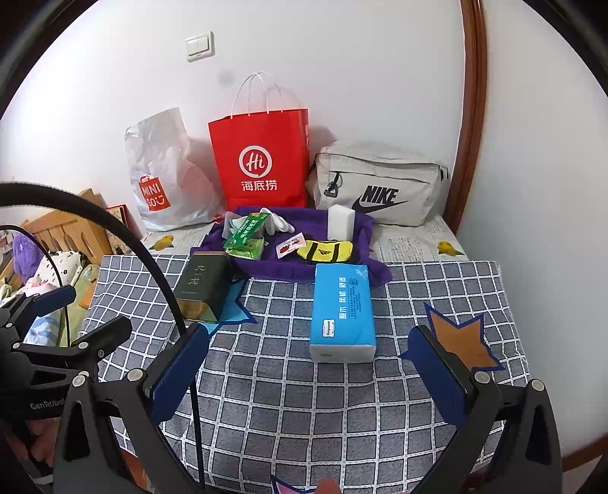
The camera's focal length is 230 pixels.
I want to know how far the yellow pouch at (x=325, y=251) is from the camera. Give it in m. Approximately 0.471 m
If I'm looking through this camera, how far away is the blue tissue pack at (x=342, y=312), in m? Approximately 0.313 m
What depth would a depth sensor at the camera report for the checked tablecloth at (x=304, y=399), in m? Approximately 0.273 m
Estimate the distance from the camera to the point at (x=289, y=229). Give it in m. Approximately 0.544 m
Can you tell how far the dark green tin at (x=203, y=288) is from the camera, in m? Approximately 0.349 m
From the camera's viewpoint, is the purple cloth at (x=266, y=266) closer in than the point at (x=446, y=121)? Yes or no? Yes
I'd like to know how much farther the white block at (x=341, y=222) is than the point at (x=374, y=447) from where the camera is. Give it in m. Approximately 0.272 m
